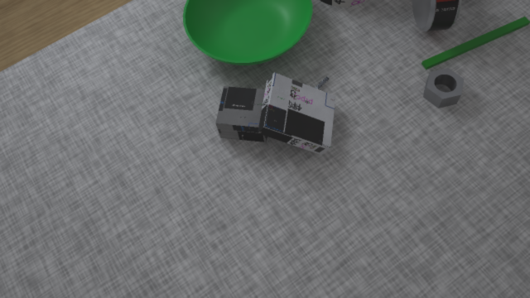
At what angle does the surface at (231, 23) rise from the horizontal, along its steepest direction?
0 deg

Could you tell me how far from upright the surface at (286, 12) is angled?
61 deg

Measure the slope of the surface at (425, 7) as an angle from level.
90 deg

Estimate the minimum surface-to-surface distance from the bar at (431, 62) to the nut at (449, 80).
0.7 in

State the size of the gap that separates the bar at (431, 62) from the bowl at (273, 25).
5.7 in

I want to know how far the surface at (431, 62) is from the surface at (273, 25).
8.0 in

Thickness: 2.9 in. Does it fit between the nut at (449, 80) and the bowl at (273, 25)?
yes

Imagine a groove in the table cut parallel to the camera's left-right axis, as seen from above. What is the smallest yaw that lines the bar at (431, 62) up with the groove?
24 deg

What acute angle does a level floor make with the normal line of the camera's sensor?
63 deg

